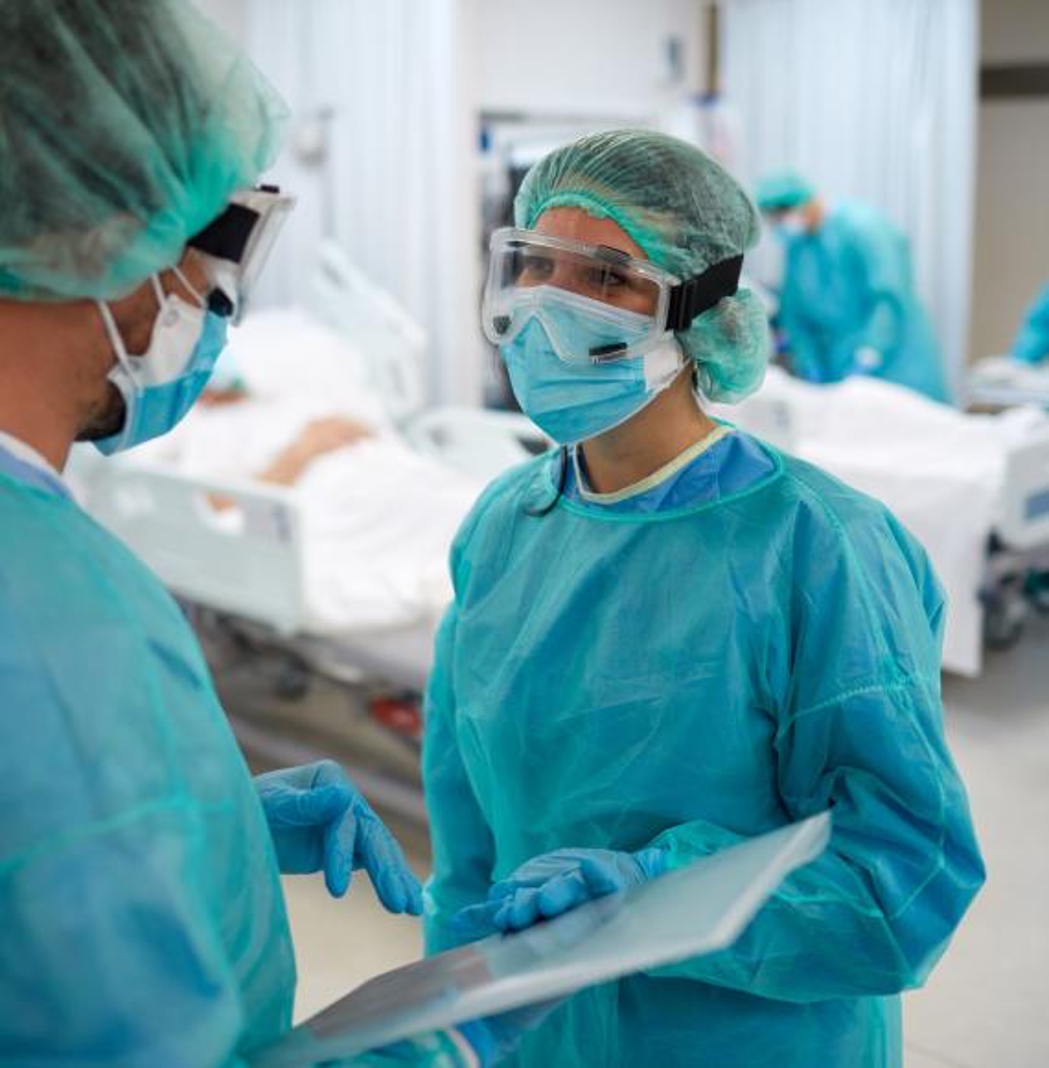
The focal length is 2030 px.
Question: Can you tell me which is farther away, the hair net at x=667, y=234 or the blue latex glove at x=556, y=888?
Answer: the hair net

Question: I need the actual distance from the blue surgical mask at x=584, y=382 to the blue latex glove at x=556, y=888, not the on-screen one. Roughly is fine.
Answer: about 0.5 metres

Question: Is the blue surgical mask at x=584, y=382 small enough across to fit a 0.34 metres opening?
Answer: yes

